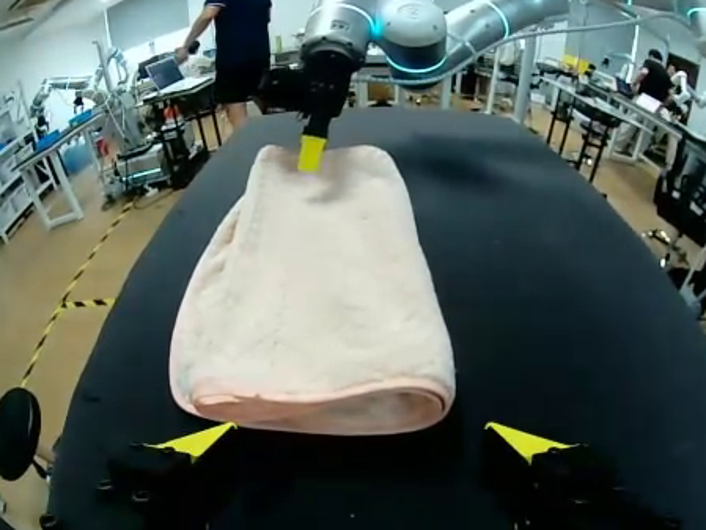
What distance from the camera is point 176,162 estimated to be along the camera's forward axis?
2.001m

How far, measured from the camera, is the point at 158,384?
21.7 cm

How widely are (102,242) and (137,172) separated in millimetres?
624

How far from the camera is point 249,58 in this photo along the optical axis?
4.745 feet

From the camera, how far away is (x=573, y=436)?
0.581 feet

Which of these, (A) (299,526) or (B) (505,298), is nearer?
(A) (299,526)

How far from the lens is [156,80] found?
1559 millimetres

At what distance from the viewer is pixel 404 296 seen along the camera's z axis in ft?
0.762

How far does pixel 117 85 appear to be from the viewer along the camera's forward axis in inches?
68.90

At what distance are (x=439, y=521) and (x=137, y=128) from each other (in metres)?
2.757

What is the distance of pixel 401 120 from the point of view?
2.147 ft

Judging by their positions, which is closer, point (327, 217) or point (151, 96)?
point (327, 217)

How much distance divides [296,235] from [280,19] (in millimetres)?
3984

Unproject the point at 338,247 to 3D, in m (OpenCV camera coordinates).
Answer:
(-0.012, -0.015, 0.289)

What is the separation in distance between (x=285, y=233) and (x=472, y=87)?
14.391 ft

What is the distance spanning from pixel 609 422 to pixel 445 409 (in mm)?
148

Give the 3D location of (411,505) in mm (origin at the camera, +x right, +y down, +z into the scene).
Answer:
(34, 139, 156)

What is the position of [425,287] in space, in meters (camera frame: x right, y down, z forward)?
(0.052, 0.015, 0.237)

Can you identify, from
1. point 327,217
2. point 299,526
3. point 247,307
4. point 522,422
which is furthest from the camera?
point 327,217

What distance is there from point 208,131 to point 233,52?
1470 millimetres

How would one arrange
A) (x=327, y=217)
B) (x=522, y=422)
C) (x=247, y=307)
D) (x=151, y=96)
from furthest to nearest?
(x=151, y=96) → (x=327, y=217) → (x=247, y=307) → (x=522, y=422)

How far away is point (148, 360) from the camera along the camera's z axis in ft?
0.766

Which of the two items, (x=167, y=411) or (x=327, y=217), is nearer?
(x=167, y=411)
